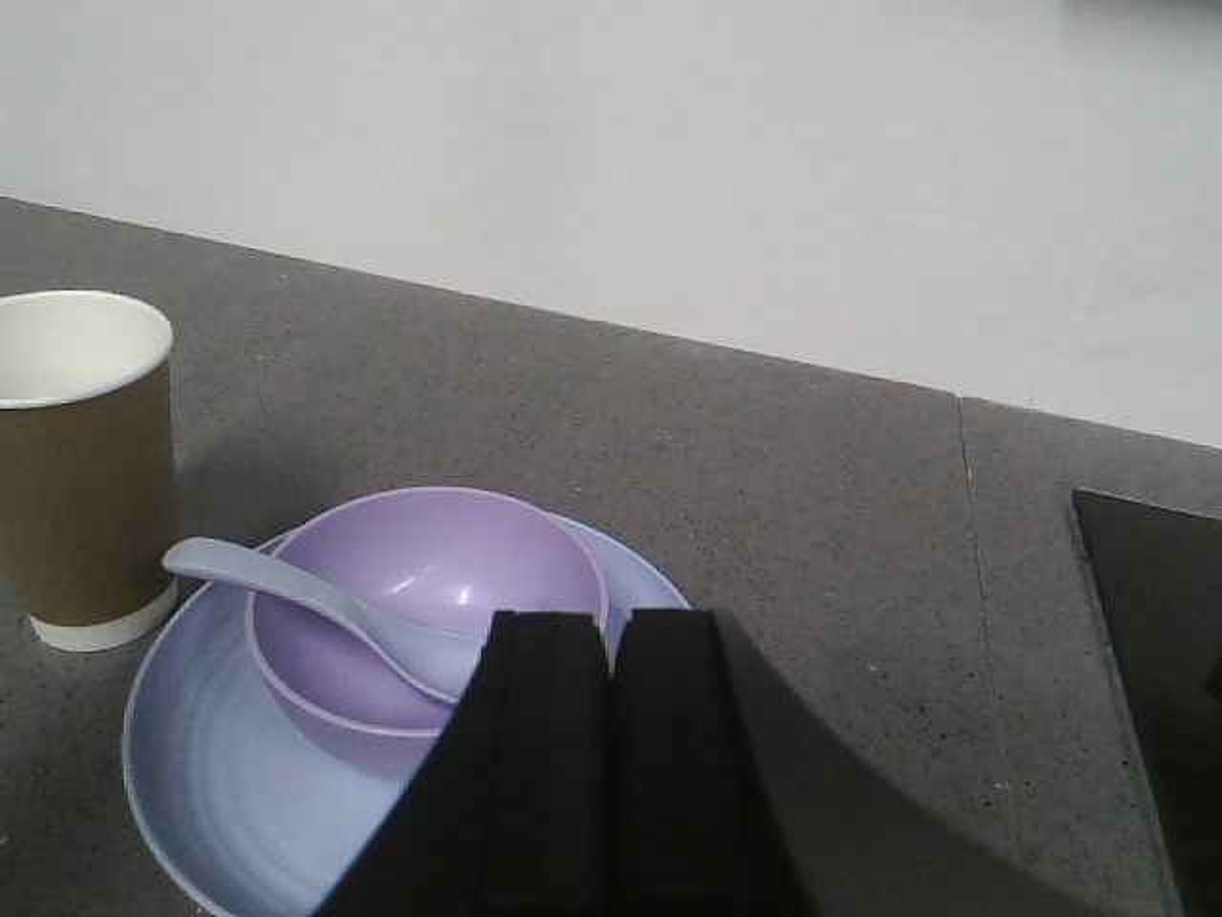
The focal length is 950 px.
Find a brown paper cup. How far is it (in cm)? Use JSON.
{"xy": [81, 469], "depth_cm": 34.8}
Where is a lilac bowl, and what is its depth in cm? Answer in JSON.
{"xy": [424, 597], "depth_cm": 41.0}
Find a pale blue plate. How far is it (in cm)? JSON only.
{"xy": [210, 765], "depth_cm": 34.2}
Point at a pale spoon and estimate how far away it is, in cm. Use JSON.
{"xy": [316, 608], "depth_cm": 35.2}
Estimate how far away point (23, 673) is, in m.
0.383
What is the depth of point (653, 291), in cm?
69.4
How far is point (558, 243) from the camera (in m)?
0.695
